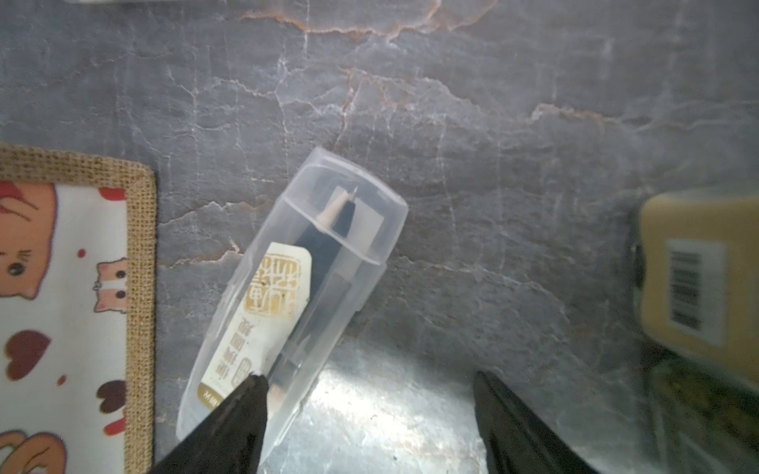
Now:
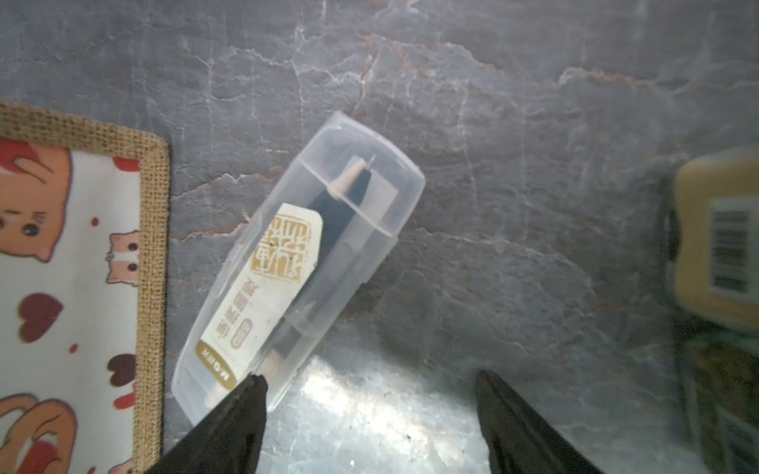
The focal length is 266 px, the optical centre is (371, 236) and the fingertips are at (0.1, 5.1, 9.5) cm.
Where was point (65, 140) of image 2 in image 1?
[49, 175]
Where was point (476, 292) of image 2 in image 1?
[457, 318]
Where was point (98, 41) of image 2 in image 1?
[82, 68]
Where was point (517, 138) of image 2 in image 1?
[493, 171]
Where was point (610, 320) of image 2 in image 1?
[583, 346]
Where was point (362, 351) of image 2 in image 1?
[349, 376]
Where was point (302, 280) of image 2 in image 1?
[296, 316]
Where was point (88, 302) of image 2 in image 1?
[76, 333]
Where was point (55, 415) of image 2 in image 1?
[45, 448]
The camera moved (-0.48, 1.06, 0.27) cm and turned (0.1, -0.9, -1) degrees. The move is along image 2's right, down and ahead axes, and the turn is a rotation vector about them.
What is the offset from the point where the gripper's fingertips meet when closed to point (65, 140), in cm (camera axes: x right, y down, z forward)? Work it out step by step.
In image 1: (49, 175)
Lens distortion: small
With the camera's turn undone = (49, 175) rotated by (-0.1, 0.9, 1) degrees = (60, 171)
Disparity in y = 171 - 140 = 31 px
Pixels from centre = 171 - 236 = -65 px
Depth = (focal length × move down - pixels from centre × move ahead) / disparity = (266 × 1.06 - (-65) × 0.27) / 31 = (281.96 - (-17.55)) / 31 = 299.51 / 31 = 9.7 cm
Right of the camera ≈ -11.2 cm
Down from the camera ≈ -3.3 cm
From the fingertips = (right, down, depth) - fingertips = (-11.2, -3.3, 9.7) - (0.1, 5.1, 9.5) = (-11.3, -8.4, 0.2) cm
If I closed now, would that point be between the fingertips? no
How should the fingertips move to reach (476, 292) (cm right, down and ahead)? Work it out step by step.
In image 1: (457, 318)
Lens distortion: small
With the camera's turn undone = (457, 318) rotated by (-0.1, 0.9, 1) degrees = (460, 320)
Disparity in y = 320 - 292 = 28 px
Pixels from centre = 320 - 236 = 84 px
Depth = (focal length × move down - pixels from centre × move ahead) / disparity = (266 × 1.06 - 84 × 0.27) / 28 = (281.96 - 22.68) / 28 = 259.28 / 28 = 9.3 cm
Right of the camera ≈ 3.7 cm
Down from the camera ≈ 1.8 cm
From the fingertips = (right, down, depth) - fingertips = (3.7, 1.8, 9.3) - (0.1, 5.1, 9.5) = (3.6, -3.3, -0.2) cm
If I closed now, would that point be between the fingertips? no
